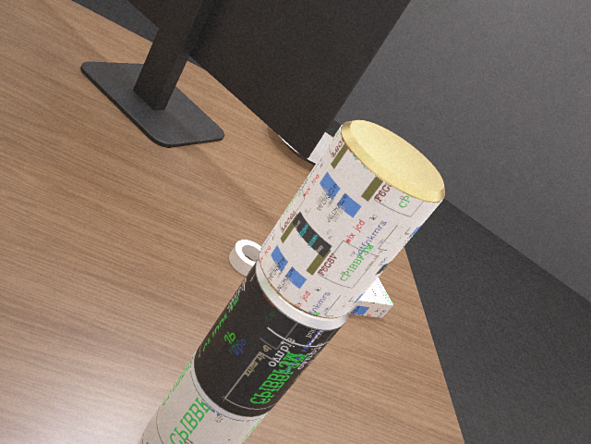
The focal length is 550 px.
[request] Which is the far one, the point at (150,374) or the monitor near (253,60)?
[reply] The monitor near (253,60).
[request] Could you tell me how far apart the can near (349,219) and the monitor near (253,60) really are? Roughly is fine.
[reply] 22 inches.
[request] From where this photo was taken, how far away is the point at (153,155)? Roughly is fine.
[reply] 32 inches.
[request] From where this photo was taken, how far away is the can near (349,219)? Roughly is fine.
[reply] 12 inches.
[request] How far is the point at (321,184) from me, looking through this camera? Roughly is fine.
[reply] 13 inches.
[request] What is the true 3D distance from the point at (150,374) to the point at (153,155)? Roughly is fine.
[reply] 15 inches.
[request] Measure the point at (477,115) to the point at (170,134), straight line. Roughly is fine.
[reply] 123 inches.
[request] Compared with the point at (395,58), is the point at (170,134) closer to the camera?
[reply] Yes.
